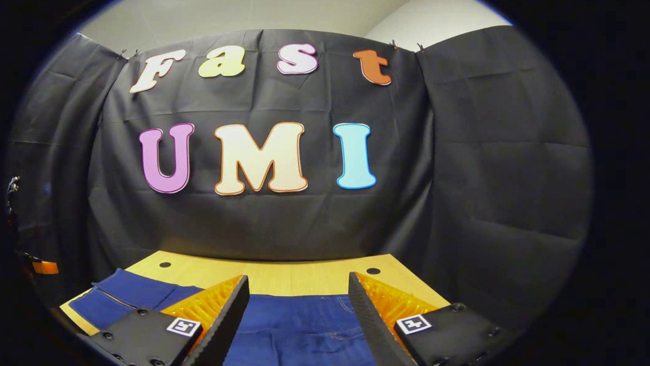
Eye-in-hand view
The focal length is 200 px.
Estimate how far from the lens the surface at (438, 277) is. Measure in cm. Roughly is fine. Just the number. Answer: 70
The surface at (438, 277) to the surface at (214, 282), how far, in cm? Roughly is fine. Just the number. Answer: 92
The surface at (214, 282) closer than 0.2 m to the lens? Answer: no
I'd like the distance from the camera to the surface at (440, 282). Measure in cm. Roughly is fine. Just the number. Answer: 68
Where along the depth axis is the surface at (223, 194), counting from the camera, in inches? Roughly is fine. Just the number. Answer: 24
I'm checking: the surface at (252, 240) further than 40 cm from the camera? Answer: yes
